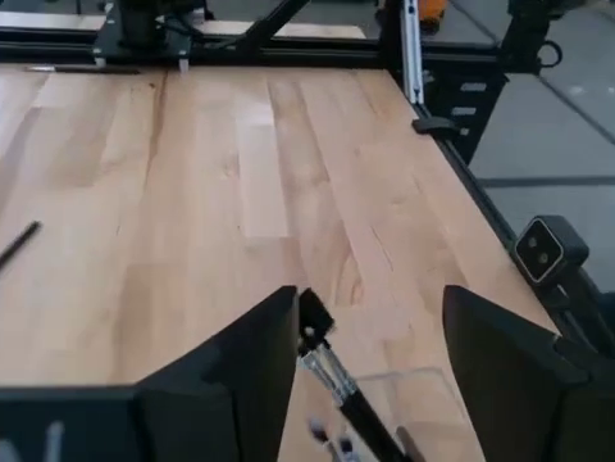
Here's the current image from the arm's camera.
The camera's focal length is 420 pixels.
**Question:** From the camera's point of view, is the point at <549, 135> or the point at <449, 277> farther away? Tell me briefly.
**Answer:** The point at <549, 135> is farther.

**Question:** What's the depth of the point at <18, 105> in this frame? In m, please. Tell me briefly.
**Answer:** About 0.50 m.

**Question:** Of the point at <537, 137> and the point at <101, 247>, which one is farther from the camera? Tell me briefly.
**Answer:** The point at <537, 137> is further away.

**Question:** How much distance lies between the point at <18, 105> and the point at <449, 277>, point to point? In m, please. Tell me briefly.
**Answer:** 0.52 m or so.

